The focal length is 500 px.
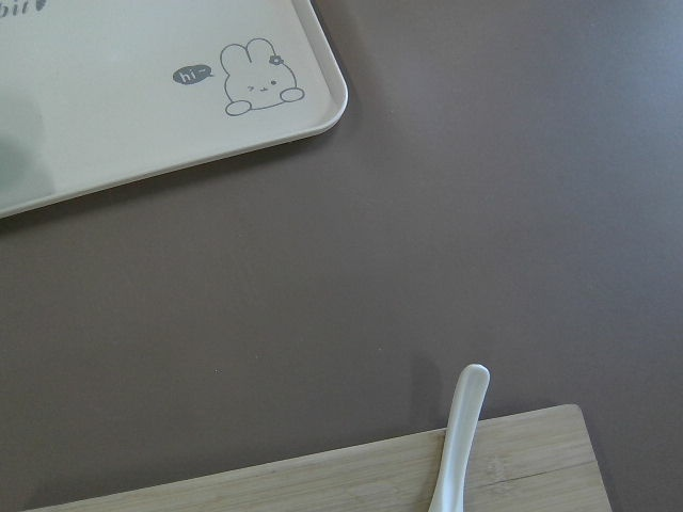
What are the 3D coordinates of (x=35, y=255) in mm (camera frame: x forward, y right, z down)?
(309, -191, -2)

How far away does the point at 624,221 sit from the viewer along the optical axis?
14.10 inches

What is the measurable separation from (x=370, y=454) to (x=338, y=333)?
0.075 metres

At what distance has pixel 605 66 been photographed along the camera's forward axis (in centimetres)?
40.3

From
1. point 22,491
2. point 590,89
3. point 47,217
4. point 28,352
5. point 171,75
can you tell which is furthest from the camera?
point 590,89

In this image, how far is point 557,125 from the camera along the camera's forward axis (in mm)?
379

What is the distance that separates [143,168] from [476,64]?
10.34 inches

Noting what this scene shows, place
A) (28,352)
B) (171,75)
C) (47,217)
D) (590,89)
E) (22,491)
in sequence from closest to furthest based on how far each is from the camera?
(22,491) → (28,352) → (47,217) → (171,75) → (590,89)

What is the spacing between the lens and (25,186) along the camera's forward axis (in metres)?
0.318

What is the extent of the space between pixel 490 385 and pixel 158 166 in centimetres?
25.6

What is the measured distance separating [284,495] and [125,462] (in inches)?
3.63

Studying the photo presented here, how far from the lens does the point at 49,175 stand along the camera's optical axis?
32.2cm

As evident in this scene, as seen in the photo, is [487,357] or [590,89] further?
[590,89]

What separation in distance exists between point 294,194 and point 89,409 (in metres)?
0.181

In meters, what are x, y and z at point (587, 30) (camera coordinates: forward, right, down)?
(0.413, 0.206, -0.191)

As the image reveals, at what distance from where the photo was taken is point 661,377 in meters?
0.323

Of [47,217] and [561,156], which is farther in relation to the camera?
[561,156]

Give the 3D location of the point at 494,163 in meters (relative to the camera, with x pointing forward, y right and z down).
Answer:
(0.363, 0.112, -0.069)

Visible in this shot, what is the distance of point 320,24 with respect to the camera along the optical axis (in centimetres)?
38.8

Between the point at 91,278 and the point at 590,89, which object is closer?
the point at 91,278

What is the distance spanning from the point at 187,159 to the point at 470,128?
0.674ft

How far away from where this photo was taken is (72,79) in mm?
348

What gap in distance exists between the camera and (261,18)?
0.382 metres
